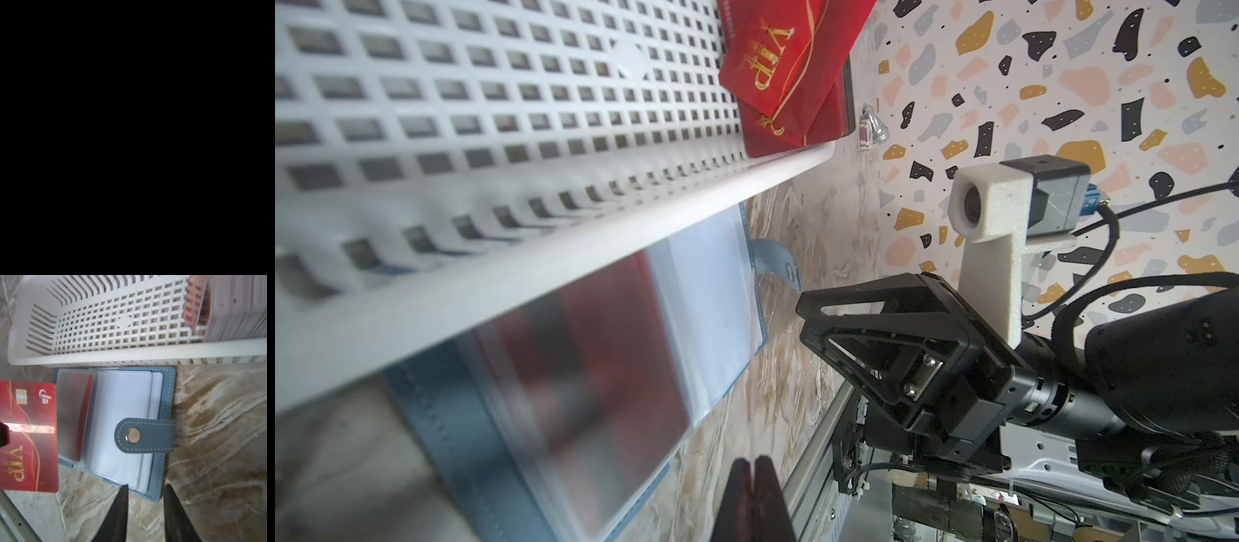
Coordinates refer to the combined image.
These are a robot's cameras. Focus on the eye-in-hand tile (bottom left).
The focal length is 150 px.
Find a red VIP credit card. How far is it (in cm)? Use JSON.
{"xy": [24, 436], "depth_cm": 12.3}
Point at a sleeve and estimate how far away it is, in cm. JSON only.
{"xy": [74, 413], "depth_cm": 16.1}
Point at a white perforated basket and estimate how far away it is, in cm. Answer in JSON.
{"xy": [143, 354], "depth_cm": 9.3}
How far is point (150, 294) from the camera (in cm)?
14.1
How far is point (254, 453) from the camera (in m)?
0.10
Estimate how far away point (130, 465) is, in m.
0.13
